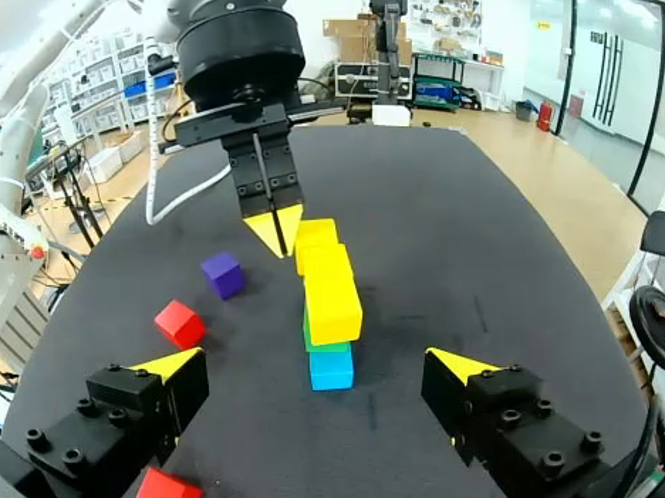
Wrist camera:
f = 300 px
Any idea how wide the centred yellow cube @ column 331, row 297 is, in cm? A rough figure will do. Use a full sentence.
The centred yellow cube @ column 331, row 297 measures 3 cm across.
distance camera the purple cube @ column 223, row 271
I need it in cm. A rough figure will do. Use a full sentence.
Looking through the camera, the purple cube @ column 223, row 271 is about 27 cm away.
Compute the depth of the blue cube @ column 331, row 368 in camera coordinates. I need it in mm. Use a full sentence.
Measured from the camera, the blue cube @ column 331, row 368 is 201 mm away.
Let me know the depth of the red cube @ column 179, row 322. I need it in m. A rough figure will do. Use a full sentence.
The depth of the red cube @ column 179, row 322 is 0.23 m.
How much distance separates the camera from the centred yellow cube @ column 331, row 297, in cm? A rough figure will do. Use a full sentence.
Seen from the camera, the centred yellow cube @ column 331, row 297 lies at a depth of 17 cm.
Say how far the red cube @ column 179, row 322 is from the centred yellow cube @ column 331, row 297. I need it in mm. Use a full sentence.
From the red cube @ column 179, row 322 to the centred yellow cube @ column 331, row 297 it is 144 mm.
